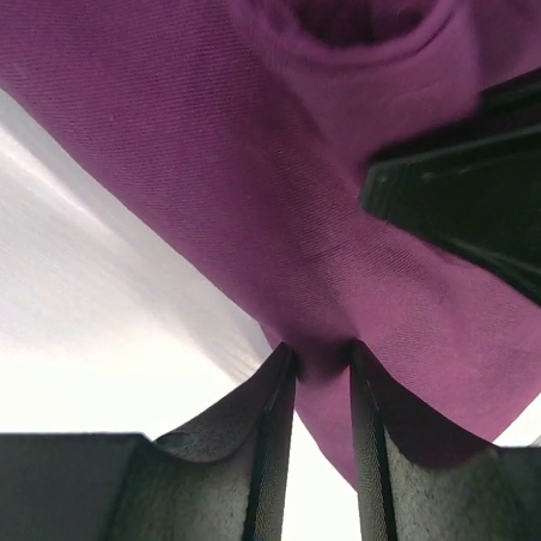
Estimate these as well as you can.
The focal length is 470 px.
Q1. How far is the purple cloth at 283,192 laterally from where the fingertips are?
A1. Left: 1.0 centimetres

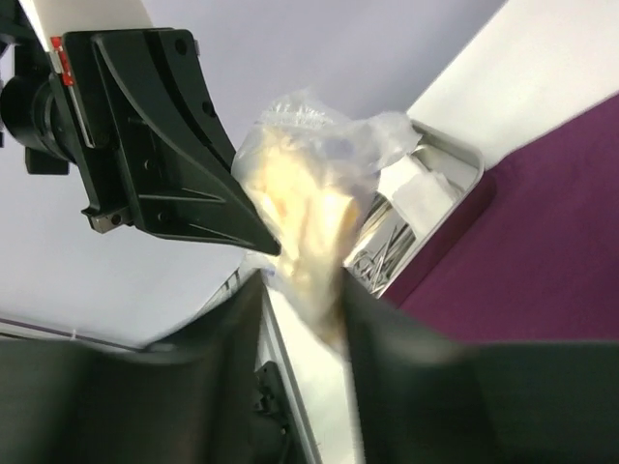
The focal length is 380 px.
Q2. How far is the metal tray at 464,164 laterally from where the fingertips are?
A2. Right: 17.9 centimetres

